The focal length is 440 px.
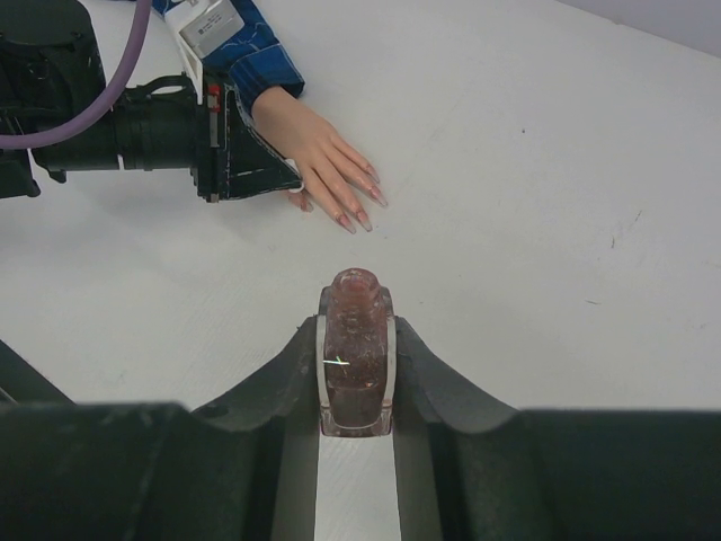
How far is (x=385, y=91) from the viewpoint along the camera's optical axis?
52.1cm

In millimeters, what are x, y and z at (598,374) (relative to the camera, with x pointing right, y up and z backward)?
(208, -87, -385)

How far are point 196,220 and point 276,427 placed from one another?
44.8 cm

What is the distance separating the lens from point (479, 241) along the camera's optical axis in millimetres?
440

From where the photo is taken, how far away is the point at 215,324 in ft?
1.405

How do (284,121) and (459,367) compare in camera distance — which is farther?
(284,121)

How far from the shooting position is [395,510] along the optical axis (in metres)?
0.357

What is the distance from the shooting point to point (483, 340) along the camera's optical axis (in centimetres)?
40.3

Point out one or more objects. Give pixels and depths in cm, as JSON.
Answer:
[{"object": "open reddish glitter polish bottle", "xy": [357, 361], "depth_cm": 11.0}]

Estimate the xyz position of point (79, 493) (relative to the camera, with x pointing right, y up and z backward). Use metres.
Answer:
(-0.020, -0.015, -0.031)

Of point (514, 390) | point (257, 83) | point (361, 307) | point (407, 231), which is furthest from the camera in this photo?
point (257, 83)

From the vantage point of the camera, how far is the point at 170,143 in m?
0.341

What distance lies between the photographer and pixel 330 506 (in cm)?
36.1

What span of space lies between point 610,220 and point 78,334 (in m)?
0.544

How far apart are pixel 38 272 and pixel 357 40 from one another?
0.460 m

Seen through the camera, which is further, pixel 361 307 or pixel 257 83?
pixel 257 83

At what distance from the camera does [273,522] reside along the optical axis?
0.071 metres

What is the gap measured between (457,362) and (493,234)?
0.443 feet
